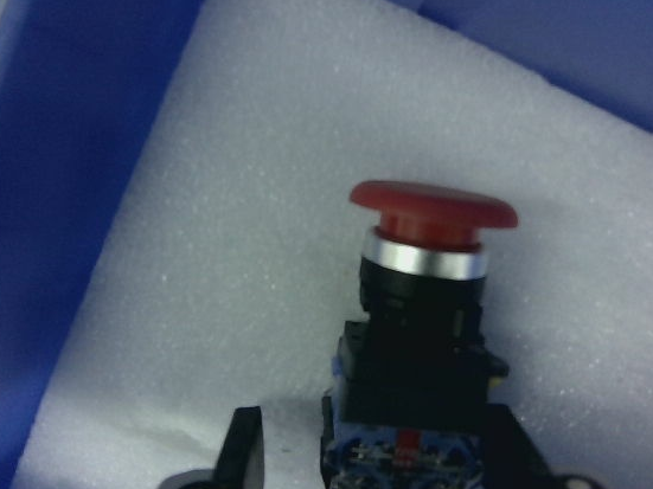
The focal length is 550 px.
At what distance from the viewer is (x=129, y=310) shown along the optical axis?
151mm

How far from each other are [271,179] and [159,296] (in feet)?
0.147

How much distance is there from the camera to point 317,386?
15.4 cm

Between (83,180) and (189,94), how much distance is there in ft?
0.113

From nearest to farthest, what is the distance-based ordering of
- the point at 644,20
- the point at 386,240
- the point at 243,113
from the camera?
the point at 644,20 → the point at 386,240 → the point at 243,113

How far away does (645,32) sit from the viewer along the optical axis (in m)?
0.099

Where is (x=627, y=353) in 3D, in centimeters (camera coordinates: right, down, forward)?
(8.4, 3.0, 15.3)

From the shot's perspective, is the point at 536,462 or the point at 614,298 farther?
the point at 614,298

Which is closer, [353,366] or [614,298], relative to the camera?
[353,366]

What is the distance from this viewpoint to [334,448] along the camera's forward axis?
0.412ft

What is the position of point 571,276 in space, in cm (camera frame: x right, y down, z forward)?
(6.7, 0.9, 15.0)

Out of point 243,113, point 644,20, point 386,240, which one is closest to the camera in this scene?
point 644,20

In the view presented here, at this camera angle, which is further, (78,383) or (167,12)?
(78,383)

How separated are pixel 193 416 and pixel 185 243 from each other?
0.049 meters

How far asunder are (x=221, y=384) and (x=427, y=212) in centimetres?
7.8

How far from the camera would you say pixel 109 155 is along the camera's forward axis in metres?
0.137

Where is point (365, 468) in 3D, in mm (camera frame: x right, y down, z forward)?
(9, 51, 126)

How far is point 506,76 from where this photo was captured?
0.466 ft

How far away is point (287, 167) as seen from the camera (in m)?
0.145

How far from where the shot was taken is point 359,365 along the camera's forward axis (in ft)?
0.403

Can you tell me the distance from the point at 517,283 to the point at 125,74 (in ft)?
0.374

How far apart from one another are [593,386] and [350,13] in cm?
12.1

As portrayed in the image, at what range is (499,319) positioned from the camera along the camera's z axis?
0.497 feet
